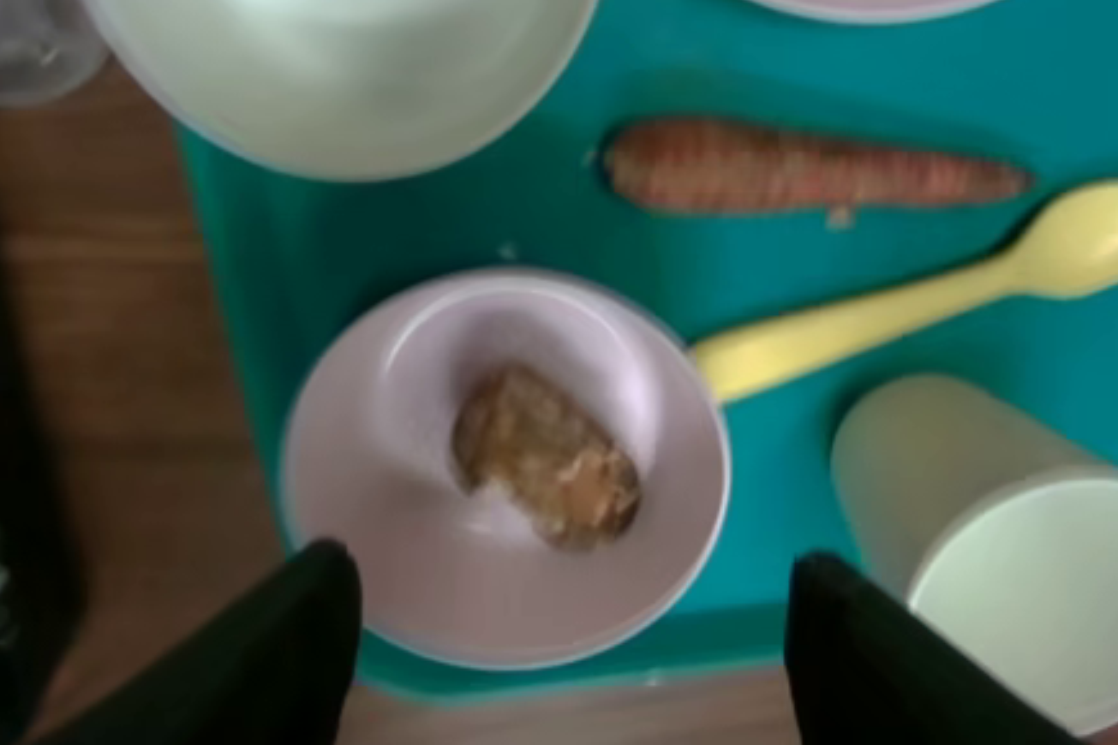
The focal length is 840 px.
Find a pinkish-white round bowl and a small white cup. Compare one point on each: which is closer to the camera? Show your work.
Pinkish-white round bowl: pixel (484, 602), depth ~ 24.9 cm
Small white cup: pixel (1039, 551), depth ~ 19.8 cm
Comparison: 19.8 < 24.9
Closer: small white cup
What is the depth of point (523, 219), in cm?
25.1
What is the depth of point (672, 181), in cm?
22.5
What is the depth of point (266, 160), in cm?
19.8
